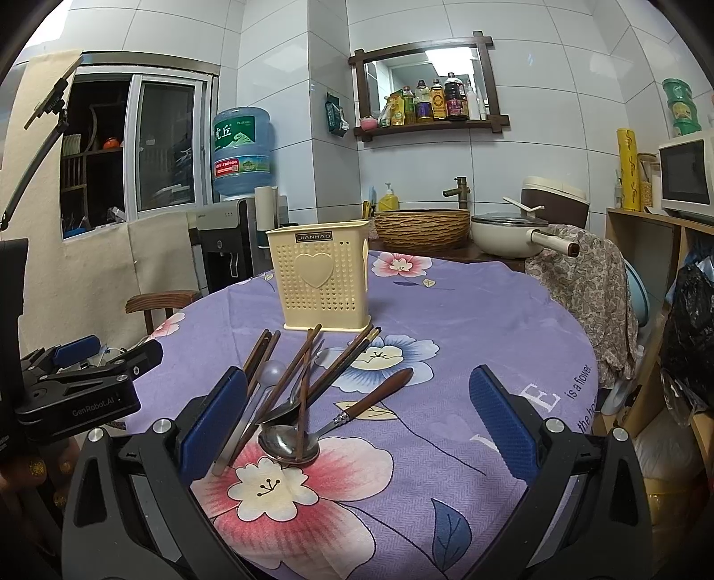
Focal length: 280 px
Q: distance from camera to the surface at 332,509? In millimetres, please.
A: about 135 millimetres
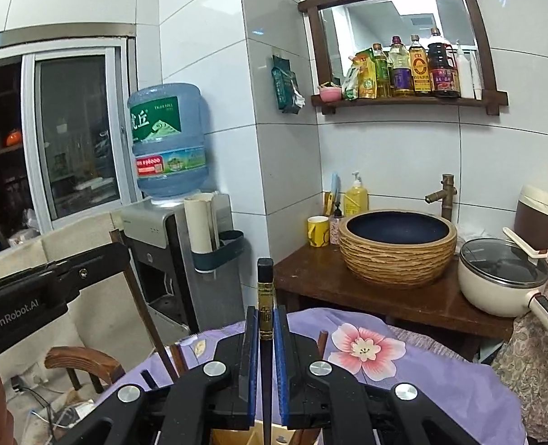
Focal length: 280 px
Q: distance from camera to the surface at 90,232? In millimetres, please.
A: about 890 millimetres
